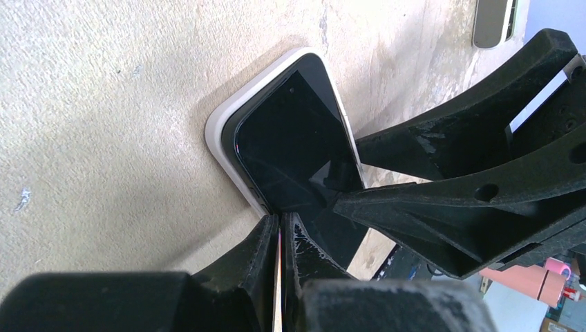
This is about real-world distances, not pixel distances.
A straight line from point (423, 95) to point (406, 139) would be 11 cm long.
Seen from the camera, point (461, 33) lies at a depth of 29 cm.
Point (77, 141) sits 10 cm from the camera.
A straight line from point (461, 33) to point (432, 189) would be 23 cm long.
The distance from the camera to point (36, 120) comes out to 9 cm.
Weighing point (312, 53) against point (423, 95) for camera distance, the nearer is point (312, 53).
